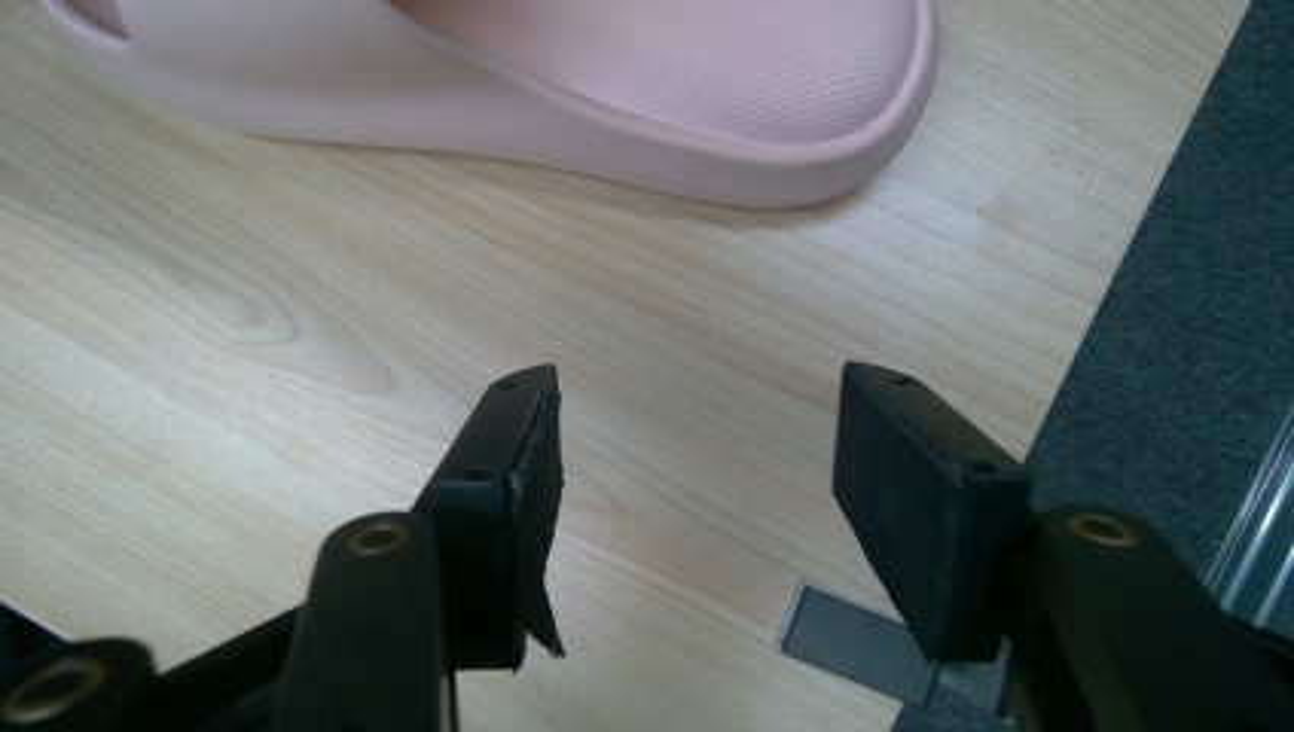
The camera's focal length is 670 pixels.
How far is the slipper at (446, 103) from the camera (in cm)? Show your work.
Real size ≈ 22.1 cm
Edges: (166, 103), (923, 103)
Size in pixels = 923 - 166 = 757 px
Depth = focal length * real size / size in pixels = 670 * 22.1 / 757 = 19.6 cm
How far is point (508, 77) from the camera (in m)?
0.171
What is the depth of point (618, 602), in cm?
20.0
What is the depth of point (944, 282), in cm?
20.2
